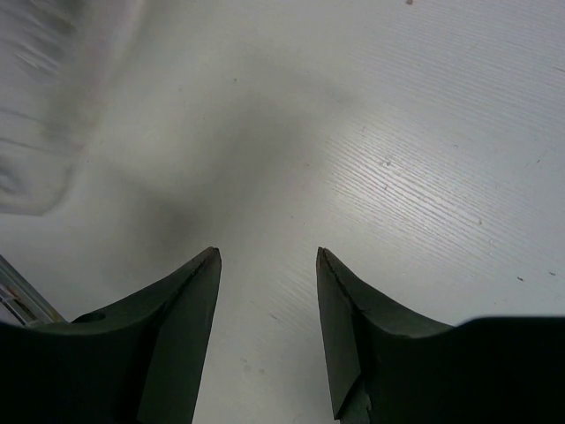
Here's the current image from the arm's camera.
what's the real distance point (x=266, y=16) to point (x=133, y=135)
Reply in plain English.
Straight line: 204 millimeters.
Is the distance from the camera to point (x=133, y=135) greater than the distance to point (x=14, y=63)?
no
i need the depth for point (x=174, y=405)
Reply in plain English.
That's 88 millimeters.
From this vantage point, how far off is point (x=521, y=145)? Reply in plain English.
280 millimeters.
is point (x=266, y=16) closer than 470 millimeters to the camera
yes
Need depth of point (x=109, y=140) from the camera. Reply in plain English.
The depth is 422 millimeters.
